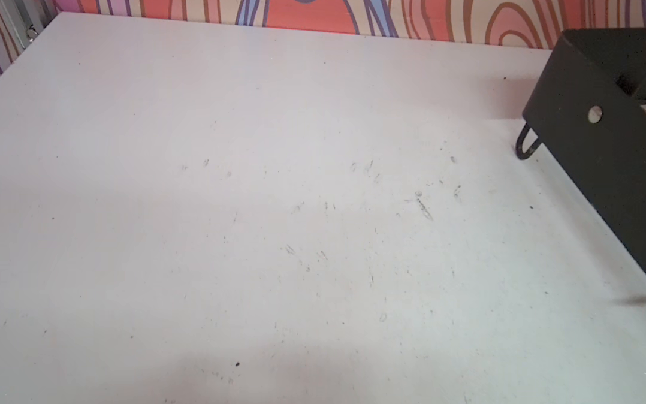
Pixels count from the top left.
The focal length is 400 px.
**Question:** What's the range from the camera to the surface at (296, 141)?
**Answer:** Roughly 11.0 in from the viewpoint.

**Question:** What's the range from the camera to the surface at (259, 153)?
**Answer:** Roughly 10.6 in from the viewpoint.

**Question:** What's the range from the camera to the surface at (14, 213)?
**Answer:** Roughly 8.6 in from the viewpoint.

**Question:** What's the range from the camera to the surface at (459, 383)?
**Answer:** Roughly 6.8 in from the viewpoint.

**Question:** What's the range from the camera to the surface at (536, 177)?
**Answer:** Roughly 10.7 in from the viewpoint.

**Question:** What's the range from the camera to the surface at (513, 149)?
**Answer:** Roughly 11.5 in from the viewpoint.

